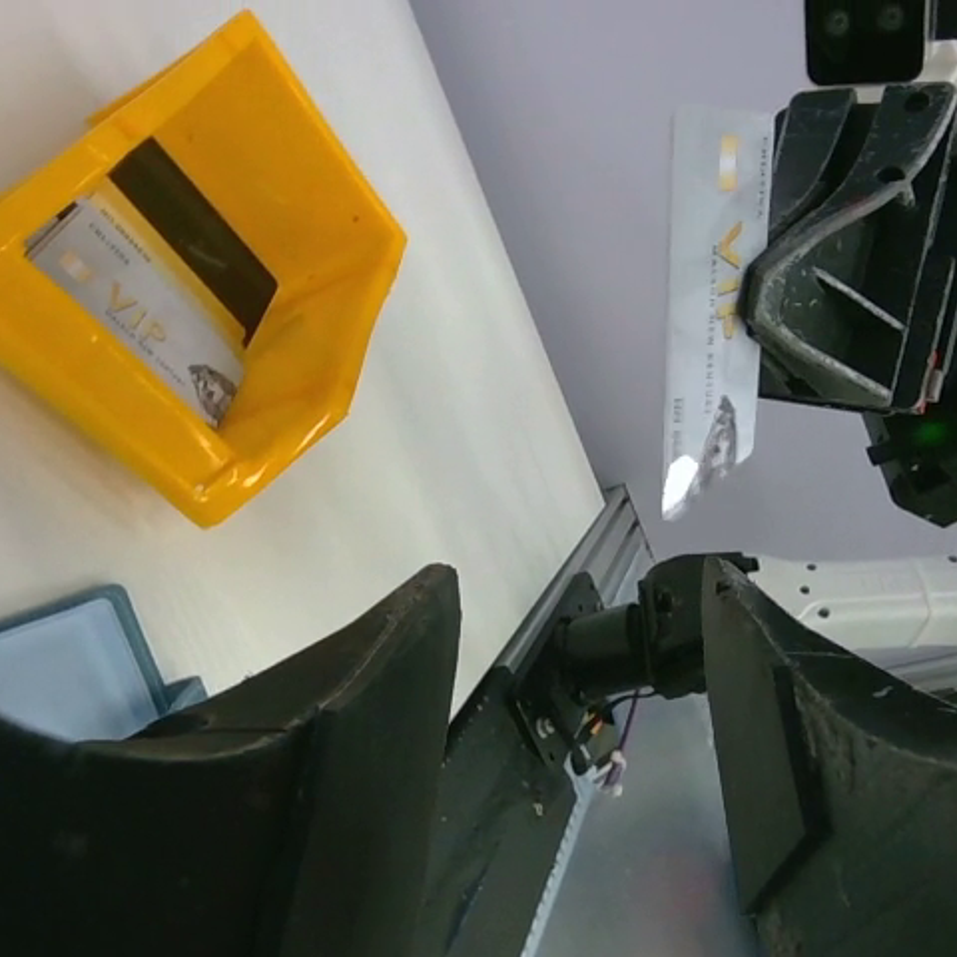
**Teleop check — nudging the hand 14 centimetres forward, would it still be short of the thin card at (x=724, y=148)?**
nope

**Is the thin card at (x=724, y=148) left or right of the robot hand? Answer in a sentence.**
With the gripper as reference, the thin card at (x=724, y=148) sits to the right.

